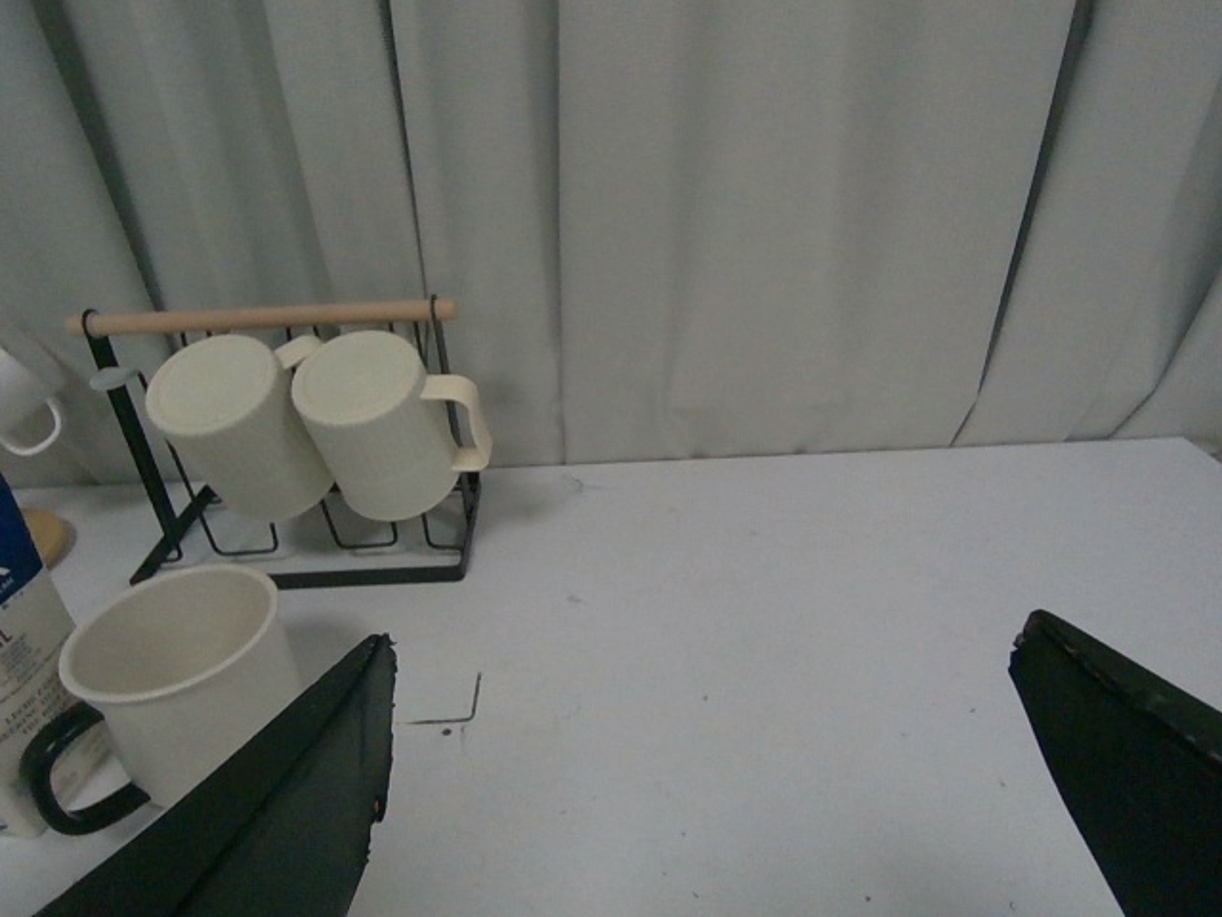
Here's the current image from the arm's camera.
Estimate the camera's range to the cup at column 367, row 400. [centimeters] 42.5 centimeters.
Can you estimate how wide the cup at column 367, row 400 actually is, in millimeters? 94 millimeters.
